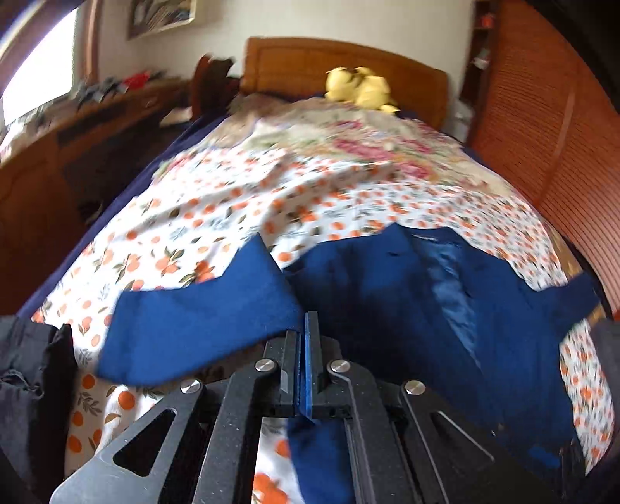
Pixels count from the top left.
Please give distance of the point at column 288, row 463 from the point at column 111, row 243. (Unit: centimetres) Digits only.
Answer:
38.3
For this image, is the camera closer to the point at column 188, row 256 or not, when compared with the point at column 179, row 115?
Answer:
Yep
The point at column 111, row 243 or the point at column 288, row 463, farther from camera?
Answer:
point at column 111, row 243
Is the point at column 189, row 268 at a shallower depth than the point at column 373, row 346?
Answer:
Nope
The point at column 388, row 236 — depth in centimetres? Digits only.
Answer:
34.0
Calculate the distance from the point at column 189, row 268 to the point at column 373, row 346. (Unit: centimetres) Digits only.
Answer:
23.3
